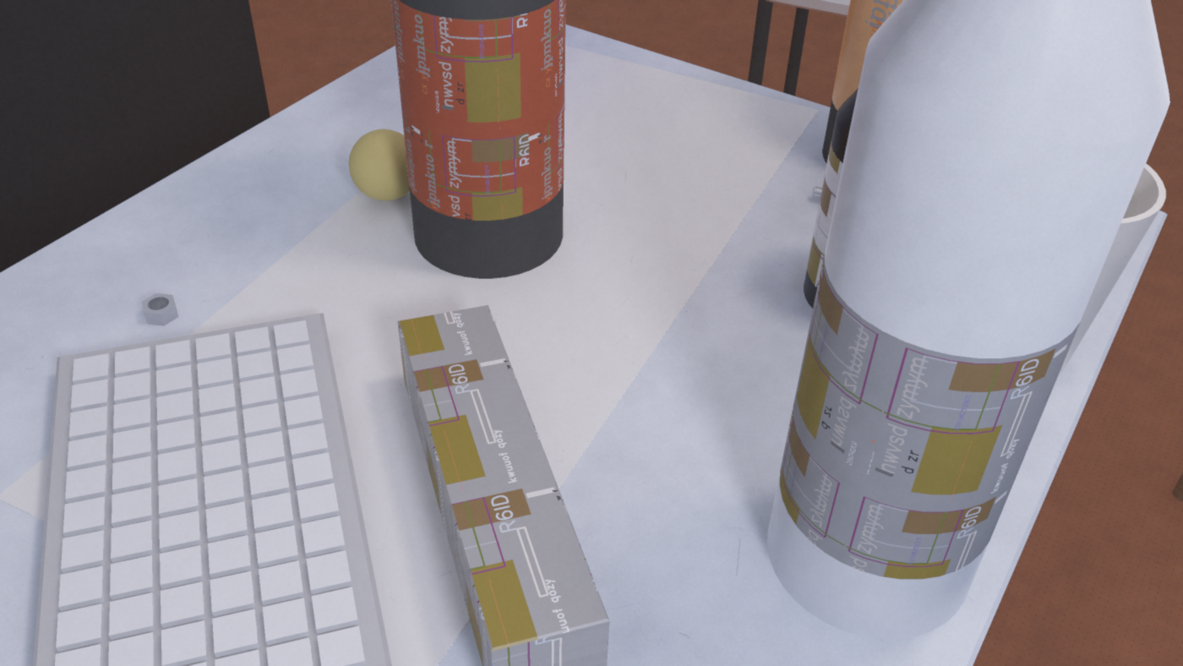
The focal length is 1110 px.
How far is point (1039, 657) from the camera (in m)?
1.50
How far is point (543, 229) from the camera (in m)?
0.62
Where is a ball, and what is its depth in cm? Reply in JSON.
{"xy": [380, 165], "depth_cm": 65.0}
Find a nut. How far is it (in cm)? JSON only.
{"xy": [160, 309], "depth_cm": 58.4}
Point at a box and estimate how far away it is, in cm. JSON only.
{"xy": [499, 498], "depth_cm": 45.1}
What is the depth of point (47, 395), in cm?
54.7
